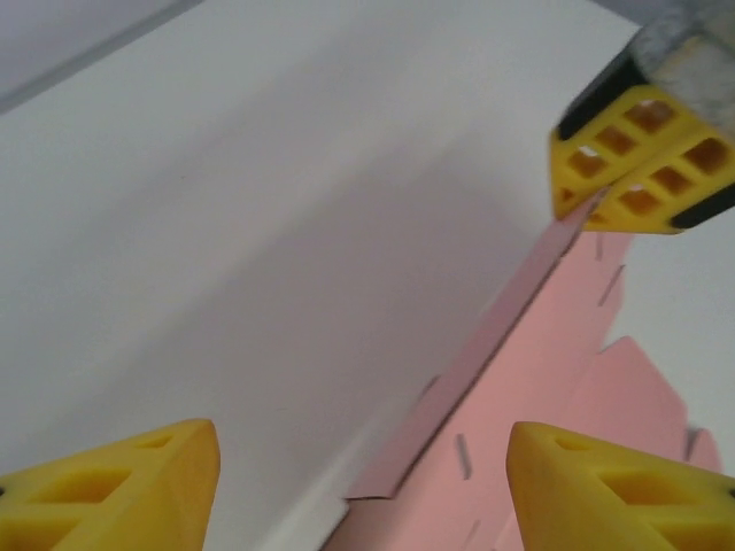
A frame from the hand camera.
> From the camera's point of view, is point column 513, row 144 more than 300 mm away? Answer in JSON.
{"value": true}
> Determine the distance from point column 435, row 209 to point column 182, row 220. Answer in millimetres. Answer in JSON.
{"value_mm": 217}
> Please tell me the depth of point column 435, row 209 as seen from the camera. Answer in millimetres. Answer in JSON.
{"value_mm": 400}
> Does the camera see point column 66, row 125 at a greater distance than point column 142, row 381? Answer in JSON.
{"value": true}
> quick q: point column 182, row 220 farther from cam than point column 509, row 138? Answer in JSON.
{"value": false}
